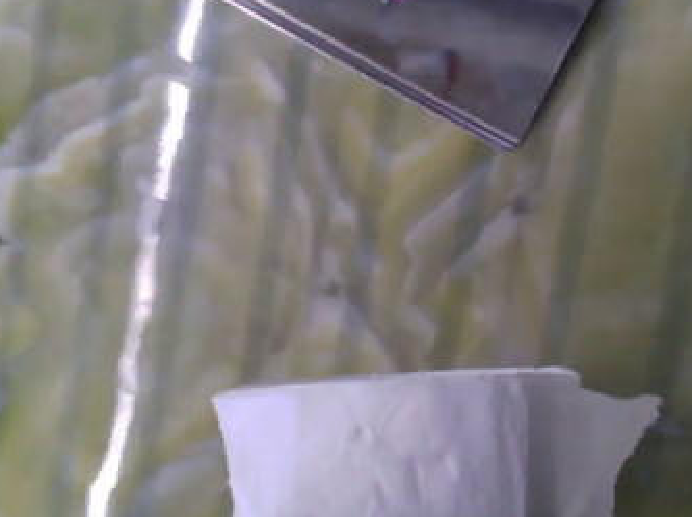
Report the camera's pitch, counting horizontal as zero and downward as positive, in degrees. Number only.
69
